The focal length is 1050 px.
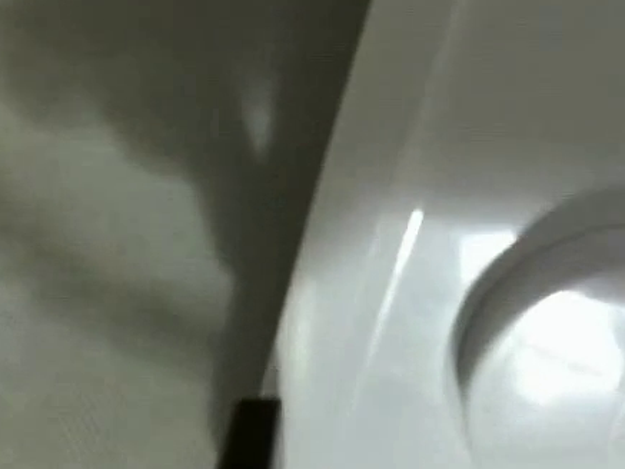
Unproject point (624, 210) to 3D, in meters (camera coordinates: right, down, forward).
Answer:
(0.045, -0.003, 0.148)

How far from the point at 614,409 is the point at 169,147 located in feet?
0.280

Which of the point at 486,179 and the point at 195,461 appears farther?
the point at 195,461

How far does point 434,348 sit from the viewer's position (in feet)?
0.518

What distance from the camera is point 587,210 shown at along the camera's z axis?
0.148m

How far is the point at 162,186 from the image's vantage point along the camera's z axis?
0.185 m

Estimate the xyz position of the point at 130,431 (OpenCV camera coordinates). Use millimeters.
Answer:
(-36, 39, 208)

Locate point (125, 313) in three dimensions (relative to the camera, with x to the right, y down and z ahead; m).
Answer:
(-0.035, 0.015, 0.197)

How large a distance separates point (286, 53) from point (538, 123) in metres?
0.047

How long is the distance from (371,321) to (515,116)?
0.037 m

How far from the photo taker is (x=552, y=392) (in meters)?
0.148

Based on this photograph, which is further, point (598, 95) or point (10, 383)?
point (10, 383)

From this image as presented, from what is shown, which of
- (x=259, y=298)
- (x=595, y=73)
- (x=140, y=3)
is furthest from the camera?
(x=259, y=298)

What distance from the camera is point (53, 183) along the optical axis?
18.7 cm

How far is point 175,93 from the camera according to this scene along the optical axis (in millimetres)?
178

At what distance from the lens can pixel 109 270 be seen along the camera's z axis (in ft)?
0.634

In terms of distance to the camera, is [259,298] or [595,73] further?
[259,298]

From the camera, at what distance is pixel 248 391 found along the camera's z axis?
0.660ft

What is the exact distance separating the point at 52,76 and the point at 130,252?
0.033 m

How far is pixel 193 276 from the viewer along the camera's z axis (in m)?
0.192

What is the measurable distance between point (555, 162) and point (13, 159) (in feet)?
0.308

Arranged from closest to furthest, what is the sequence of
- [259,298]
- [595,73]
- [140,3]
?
[595,73], [140,3], [259,298]

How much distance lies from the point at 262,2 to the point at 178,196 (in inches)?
1.47
